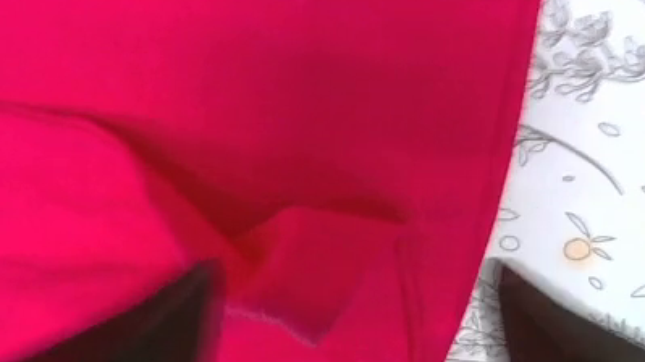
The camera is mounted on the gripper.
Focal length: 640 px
The pink-red fabric at [155, 33] — how far ahead of the fingertips along the approach axis, in centimetres?
8.4 cm forward.
aim check on the pink-red fabric at [155, 33], tolerance 3 cm
Yes or no?
No.
